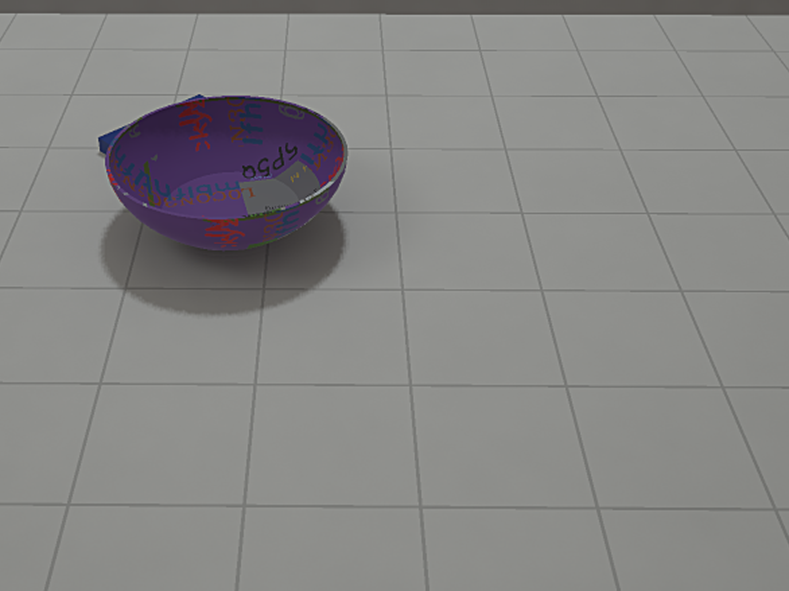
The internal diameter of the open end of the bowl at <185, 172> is 10.4 centimetres.
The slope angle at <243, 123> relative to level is 61°.
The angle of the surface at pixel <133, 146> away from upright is 22°.
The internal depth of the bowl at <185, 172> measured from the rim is 3.0 centimetres.
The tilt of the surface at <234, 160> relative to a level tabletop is 41°.
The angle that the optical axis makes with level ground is 38°.
